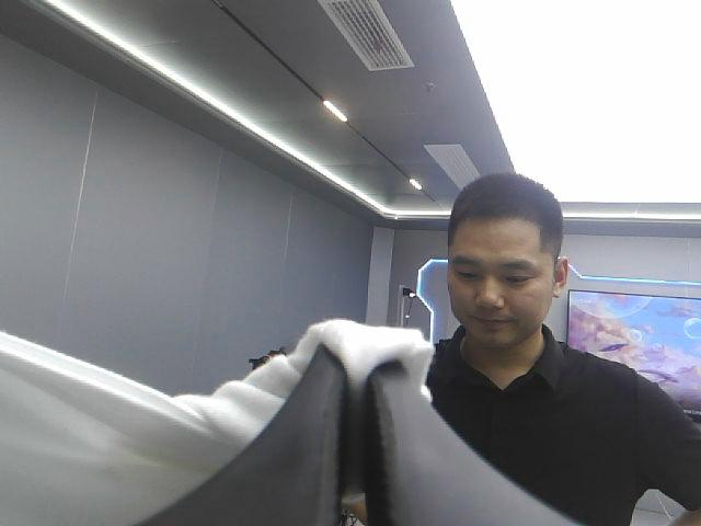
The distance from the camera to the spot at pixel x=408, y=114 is three hundred one centimetres.
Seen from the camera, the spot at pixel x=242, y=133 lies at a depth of three hundred forty-one centimetres.
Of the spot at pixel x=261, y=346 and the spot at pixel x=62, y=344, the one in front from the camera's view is the spot at pixel x=62, y=344.
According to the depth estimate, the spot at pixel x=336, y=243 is five hundred nine centimetres from the camera.
